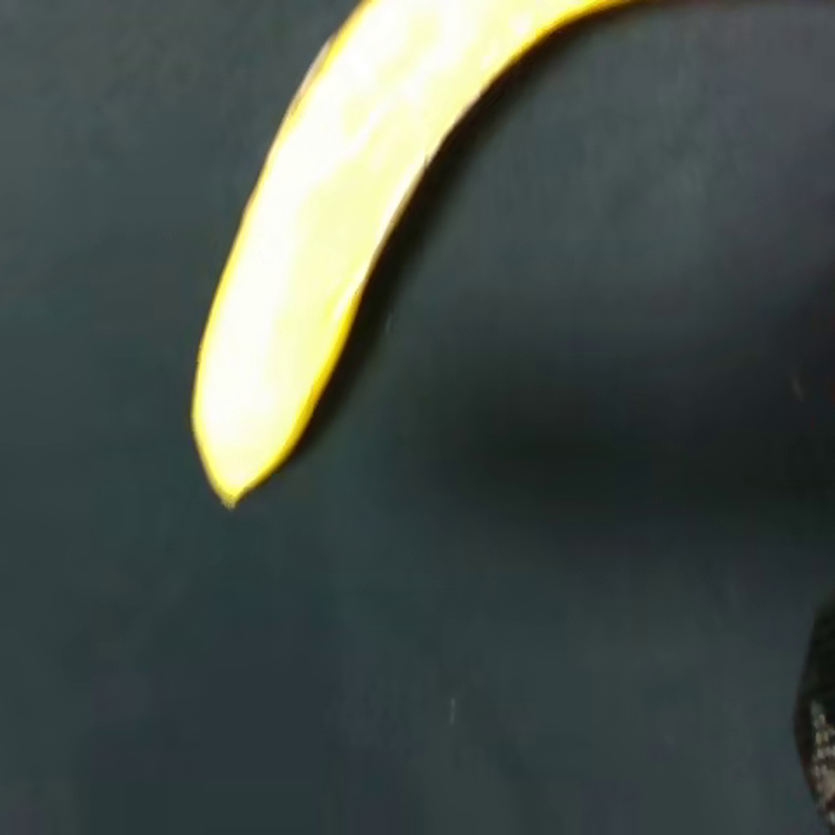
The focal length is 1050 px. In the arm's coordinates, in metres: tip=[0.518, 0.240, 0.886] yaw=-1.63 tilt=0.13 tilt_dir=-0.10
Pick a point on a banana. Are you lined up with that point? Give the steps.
Banana: at (388, 87)
Where the gripper would land: (330, 387)
Gap right in the picture ≈ 0.013 m
Gap up in the picture ≈ 0.070 m
Picture right, in the arm's axes = (cos(yaw), sin(yaw)) = (cos(-1.63), sin(-1.63)) = (-0.059, -0.998)
Picture up, in the arm's axes = (-sin(yaw), cos(yaw)) = (0.998, -0.059)
Move = gap right × picture right + gap up × picture up = 0.013 × (-0.059, -0.998) + 0.070 × (0.998, -0.059) = (0.069, -0.017) m
Target = tip + move = (0.518, 0.240) + (0.069, -0.017) = (0.587, 0.223) m
Length of the move = √(0.069² + (-0.017)²) = 0.071 m
Lined up (within 0.02 m)? 0.071 ≥ 0.02, so no
